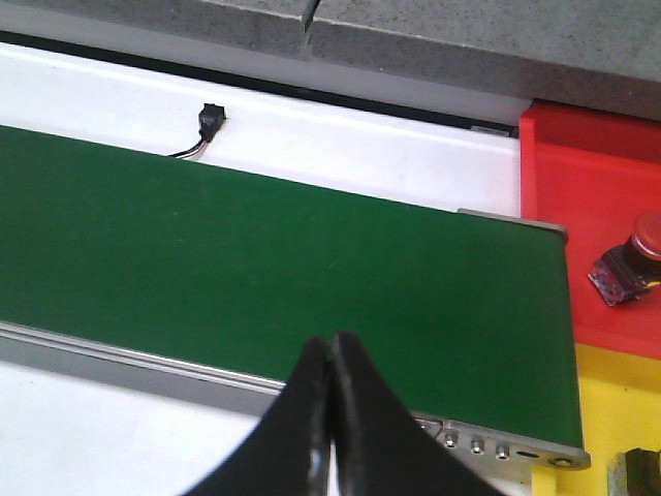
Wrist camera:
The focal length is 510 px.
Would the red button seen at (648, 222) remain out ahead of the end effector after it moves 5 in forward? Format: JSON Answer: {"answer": true}
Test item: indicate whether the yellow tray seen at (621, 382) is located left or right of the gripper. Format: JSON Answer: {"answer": "right"}
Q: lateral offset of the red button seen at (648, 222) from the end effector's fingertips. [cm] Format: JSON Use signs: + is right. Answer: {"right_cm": 22.1}
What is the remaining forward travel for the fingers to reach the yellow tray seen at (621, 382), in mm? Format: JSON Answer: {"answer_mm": 209}
